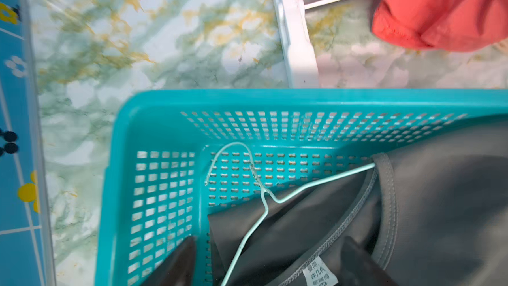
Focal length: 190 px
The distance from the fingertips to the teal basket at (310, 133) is fourteen centimetres.
